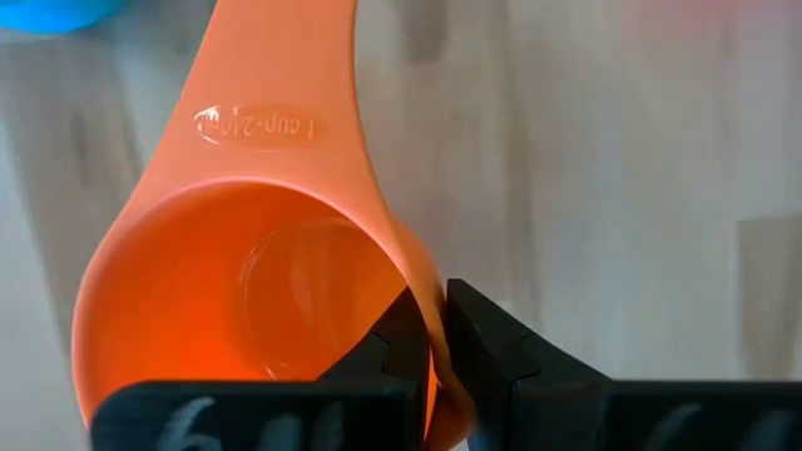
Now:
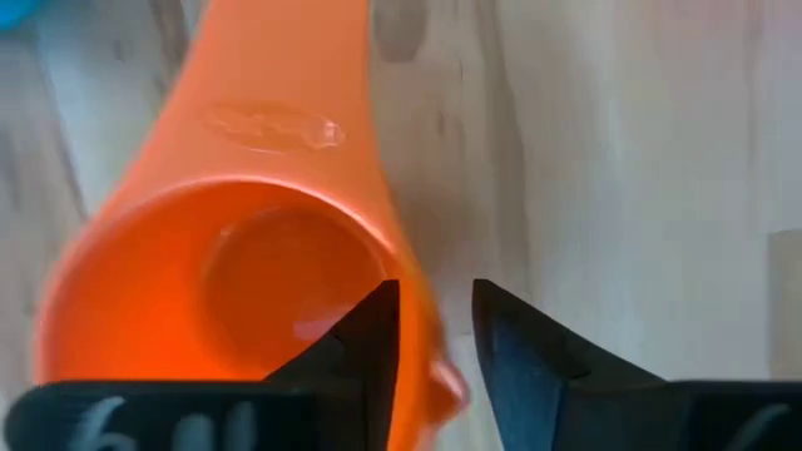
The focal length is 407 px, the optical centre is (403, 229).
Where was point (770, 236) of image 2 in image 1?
[740, 223]
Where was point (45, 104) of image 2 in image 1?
[116, 93]
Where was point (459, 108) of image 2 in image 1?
[473, 105]
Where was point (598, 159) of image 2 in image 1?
[592, 152]
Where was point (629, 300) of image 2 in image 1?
[618, 276]
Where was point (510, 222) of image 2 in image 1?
[515, 205]
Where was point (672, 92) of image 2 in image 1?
[656, 95]
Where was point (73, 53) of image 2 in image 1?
[142, 49]
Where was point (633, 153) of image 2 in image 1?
[623, 148]
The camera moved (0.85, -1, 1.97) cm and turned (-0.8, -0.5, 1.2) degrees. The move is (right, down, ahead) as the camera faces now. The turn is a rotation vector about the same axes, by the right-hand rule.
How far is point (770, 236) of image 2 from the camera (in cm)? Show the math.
In image 1: (740, 223)
Lens distortion: small
Corrected for the turn = (740, 223) rotated by (0.8, 0.5, -1.2) degrees = (746, 210)
Parallax in y = 210 - 236 = -26 px
Pixels from centre = 210 - 229 = -19 px
Depth = (focal length · move down - pixels from centre · move ahead) / parallax = (407 · (-1) - (-19) · 1.97) / (-26) = (-407 - (-37.43)) / (-26) = -369.57 / (-26) = 14.2 cm
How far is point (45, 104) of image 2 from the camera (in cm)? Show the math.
In image 1: (116, 93)
Lens distortion: small
Corrected for the turn = (116, 93) rotated by (0.8, 0.5, -1.2) degrees = (117, 94)
Parallax in x = 117 - 45 = 72 px
Pixels from centre = 117 - 403 = -286 px
Depth = (focal length · move right - pixels from centre · move ahead) / parallax = (407 · 0.85 - (-286) · 1.97) / 72 = (345.95 - (-563.42)) / 72 = 909.37 / 72 = 12.6 cm
